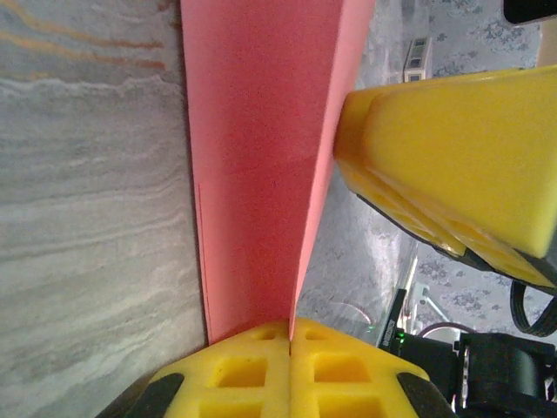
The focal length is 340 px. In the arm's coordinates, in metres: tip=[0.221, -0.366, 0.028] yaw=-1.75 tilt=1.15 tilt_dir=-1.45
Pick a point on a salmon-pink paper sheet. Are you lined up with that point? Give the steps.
Salmon-pink paper sheet: at (271, 64)
Where the gripper would land if lowered vertically: (241, 326)
Error right in the image ≈ -0.015 m (as if seen from straight overhead; perspective puts the point's pixel right of the landing spot)
Error up in the image ≈ 0.066 m
Image right, in the arm's axes = (cos(yaw), sin(yaw)) = (cos(-1.75), sin(-1.75)) = (-0.178, -0.984)
Image up, in the arm's axes = (-sin(yaw), cos(yaw)) = (0.984, -0.178)
Move = error right × image right + error up × image up = -0.015 × (-0.178, -0.984) + 0.066 × (0.984, -0.178) = (0.068, 0.003) m
Goal = tip + move = (0.221, -0.366) + (0.068, 0.003) = (0.289, -0.363) m
Distance to move = √(0.068² + 0.003²) = 0.068 m
Lined up (within 0.02 m)? 0.068 ≥ 0.02, so no
